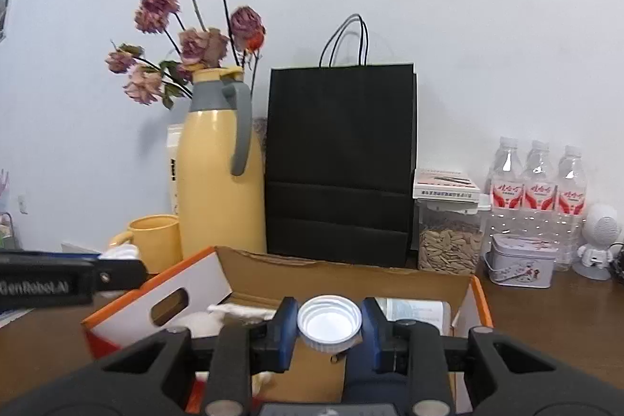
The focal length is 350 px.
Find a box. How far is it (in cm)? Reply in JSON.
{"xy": [343, 274], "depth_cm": 40.7}
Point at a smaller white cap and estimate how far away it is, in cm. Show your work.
Location: (329, 323)
Opposite edges: (329, 295), (329, 354)
Span in pixels = 354 - 295 = 59 px
True span ~ 2.2 cm
Depth = focal length * true span / span in pixels = 350 * 2.2 / 59 = 13.1 cm
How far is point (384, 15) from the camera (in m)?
0.579
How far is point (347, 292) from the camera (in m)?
0.413
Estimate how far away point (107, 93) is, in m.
0.832
